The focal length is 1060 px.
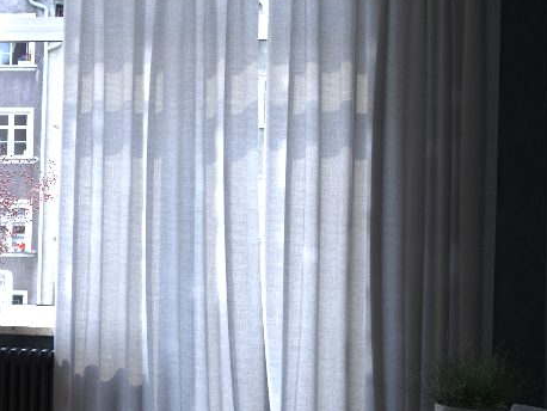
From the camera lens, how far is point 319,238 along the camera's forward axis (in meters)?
4.36

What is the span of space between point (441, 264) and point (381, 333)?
0.37 metres

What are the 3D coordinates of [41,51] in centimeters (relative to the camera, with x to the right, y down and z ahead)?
(-109, -72, 494)

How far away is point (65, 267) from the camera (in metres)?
4.49

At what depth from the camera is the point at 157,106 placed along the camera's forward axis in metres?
4.43

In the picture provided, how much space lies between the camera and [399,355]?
4.35 meters

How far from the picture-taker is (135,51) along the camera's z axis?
445cm

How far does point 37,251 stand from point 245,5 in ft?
4.98

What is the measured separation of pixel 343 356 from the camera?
172 inches

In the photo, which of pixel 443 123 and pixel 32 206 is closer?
pixel 443 123

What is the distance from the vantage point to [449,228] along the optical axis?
4294mm

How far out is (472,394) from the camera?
3599 millimetres

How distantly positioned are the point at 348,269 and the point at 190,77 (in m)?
1.03

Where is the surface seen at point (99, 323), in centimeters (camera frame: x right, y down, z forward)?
(-73, 50, 444)

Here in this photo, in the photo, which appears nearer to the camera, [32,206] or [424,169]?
[424,169]

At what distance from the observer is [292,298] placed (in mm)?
4350

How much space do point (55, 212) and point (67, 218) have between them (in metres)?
0.44

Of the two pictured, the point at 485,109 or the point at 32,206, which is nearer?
the point at 485,109

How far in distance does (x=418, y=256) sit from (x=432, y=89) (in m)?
0.68

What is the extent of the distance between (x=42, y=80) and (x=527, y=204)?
2265mm

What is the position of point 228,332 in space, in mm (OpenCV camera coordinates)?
(-185, 523, 4348)
